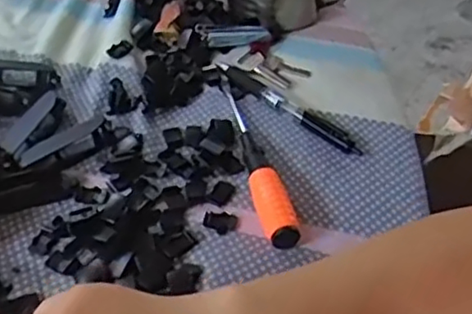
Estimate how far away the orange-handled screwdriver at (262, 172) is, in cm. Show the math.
Edges: (221, 73), (290, 248)
Real size across the view ≈ 12.8 cm
Size in pixels = √((290 - 221)² + (248 - 73)²) = 188 px
Focal length ≈ 660 px
Distance from the camera = focal length × real size / size in pixels = 660 × 12.8 / 188 = 44.9 cm
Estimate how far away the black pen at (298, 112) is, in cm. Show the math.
Edges: (217, 64), (362, 152)
Real size across the view ≈ 12.5 cm
Size in pixels = √((362 - 217)² + (152 - 64)²) = 170 px
Distance from the camera = focal length × real size / size in pixels = 660 × 12.5 / 170 = 48.5 cm
